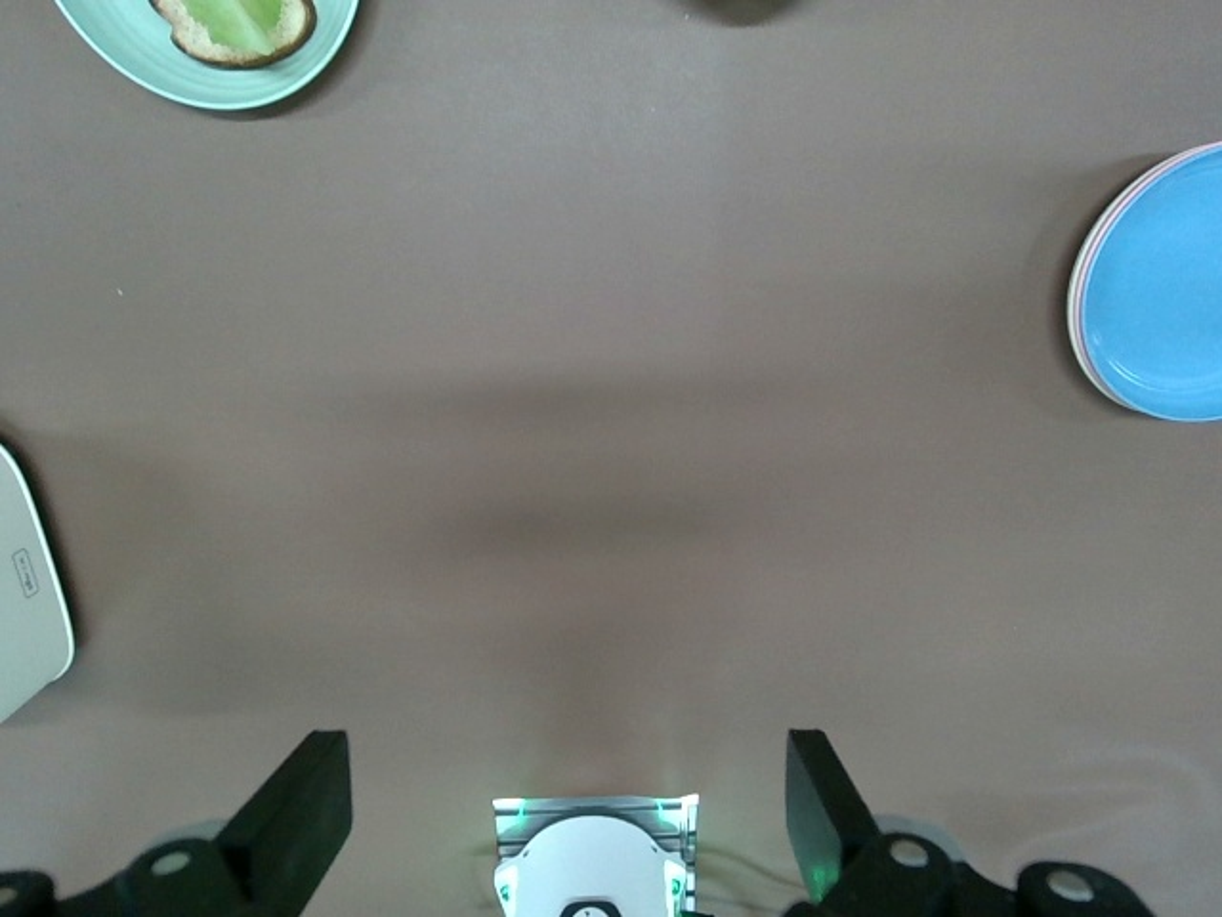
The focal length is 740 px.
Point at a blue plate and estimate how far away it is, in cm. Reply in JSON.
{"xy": [1148, 276], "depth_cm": 55.9}
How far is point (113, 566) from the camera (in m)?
0.605
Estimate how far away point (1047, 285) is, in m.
0.563
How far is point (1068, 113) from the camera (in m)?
0.523
